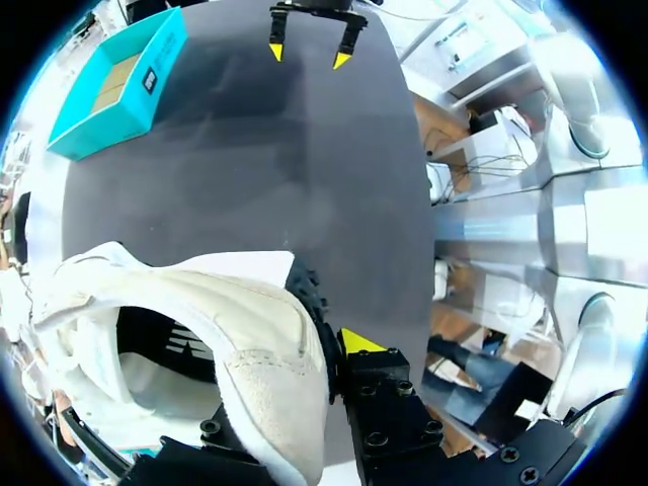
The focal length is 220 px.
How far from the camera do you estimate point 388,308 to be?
1.454 ft

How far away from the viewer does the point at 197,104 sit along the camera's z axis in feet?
1.06

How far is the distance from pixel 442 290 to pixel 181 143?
1.24 m

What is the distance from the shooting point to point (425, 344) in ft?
1.57

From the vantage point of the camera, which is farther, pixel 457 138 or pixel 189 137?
pixel 457 138

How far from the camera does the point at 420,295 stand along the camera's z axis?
0.47 meters

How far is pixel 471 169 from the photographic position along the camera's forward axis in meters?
0.95

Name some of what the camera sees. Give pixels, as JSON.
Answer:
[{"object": "shoe", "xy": [244, 349]}]

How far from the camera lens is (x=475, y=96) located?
1.12 m

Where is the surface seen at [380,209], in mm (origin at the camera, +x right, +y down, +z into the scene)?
(120, -80, 431)

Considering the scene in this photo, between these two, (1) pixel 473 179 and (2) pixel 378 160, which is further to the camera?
(1) pixel 473 179

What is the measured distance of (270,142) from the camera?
1.214 ft

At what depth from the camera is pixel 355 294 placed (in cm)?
42.2

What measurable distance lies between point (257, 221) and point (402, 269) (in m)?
0.32

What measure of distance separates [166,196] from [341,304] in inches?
15.98

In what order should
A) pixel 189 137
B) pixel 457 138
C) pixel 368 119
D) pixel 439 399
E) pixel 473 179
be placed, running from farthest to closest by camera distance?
pixel 457 138 → pixel 473 179 → pixel 439 399 → pixel 368 119 → pixel 189 137

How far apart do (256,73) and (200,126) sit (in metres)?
0.18

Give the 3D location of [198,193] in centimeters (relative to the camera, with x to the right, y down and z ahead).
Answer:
(-22.7, -9.9, 33.9)
